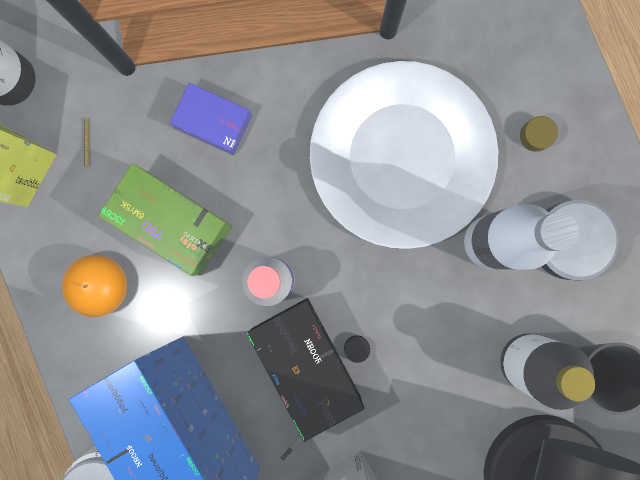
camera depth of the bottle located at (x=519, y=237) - 63.1 cm.
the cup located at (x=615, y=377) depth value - 78.6 cm.
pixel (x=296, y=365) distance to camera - 72.6 cm.
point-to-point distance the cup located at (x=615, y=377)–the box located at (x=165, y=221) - 50.2 cm.
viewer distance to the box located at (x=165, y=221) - 73.9 cm.
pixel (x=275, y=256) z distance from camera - 80.6 cm.
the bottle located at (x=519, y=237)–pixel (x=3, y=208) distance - 55.0 cm.
